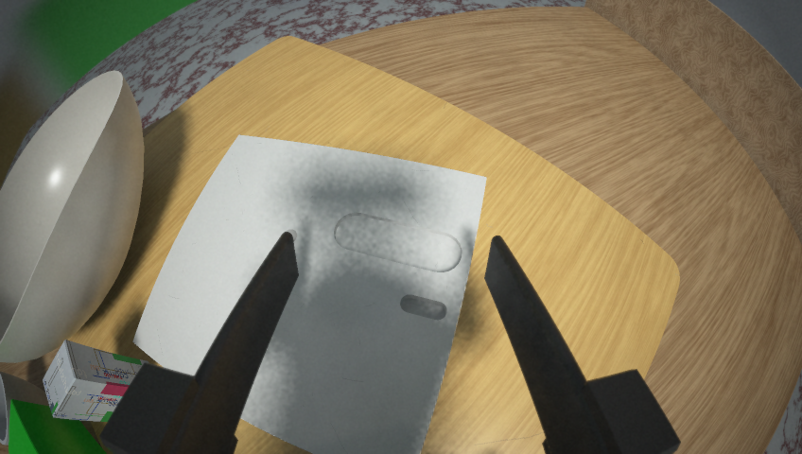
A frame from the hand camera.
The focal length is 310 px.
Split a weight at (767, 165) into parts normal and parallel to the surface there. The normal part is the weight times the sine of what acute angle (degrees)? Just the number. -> 0
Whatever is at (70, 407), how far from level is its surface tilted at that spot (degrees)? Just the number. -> 90
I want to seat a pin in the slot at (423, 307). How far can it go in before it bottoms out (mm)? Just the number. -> 7
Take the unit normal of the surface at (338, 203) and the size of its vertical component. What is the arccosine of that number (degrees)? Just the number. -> 0
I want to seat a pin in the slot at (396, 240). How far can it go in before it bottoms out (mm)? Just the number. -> 3
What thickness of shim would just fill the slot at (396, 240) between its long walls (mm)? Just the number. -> 21
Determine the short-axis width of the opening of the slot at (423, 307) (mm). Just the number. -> 9
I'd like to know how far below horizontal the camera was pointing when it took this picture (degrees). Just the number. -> 62
